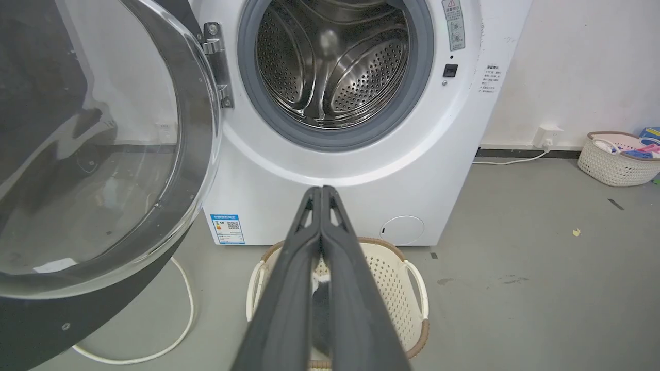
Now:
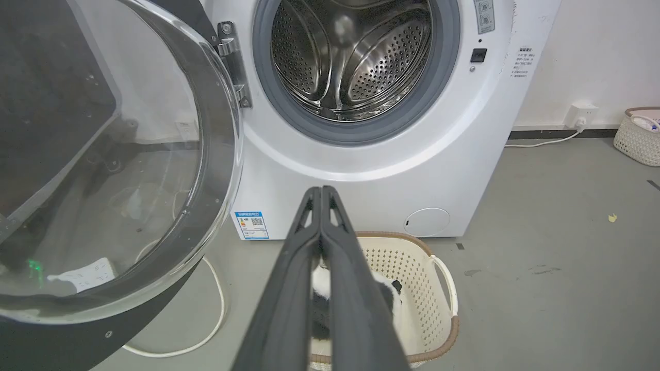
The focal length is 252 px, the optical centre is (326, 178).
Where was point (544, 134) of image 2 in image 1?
[514, 153]
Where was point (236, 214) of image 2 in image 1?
[211, 217]
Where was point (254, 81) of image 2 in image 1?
[238, 82]
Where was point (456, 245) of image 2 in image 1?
[430, 254]
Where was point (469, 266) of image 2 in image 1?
[442, 274]
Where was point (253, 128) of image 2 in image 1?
[234, 129]
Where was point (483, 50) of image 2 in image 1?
[455, 66]
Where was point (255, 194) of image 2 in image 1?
[233, 197]
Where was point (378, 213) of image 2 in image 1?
[355, 219]
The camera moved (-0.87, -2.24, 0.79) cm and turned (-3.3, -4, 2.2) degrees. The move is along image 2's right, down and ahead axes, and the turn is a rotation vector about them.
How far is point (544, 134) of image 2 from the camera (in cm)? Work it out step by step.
In image 1: (514, 153)
Lens distortion: too large to triangulate
Depth by eye ≈ 104.0 cm
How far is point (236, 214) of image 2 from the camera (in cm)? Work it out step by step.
In image 1: (211, 217)
Lens distortion: small
Corrected for the turn = (211, 217) rotated by (3.3, 4, -2.2) degrees = (234, 205)
Shift in y = 205 - 214 = -9 px, too small to triangulate
Depth by eye ≈ 62.5 cm
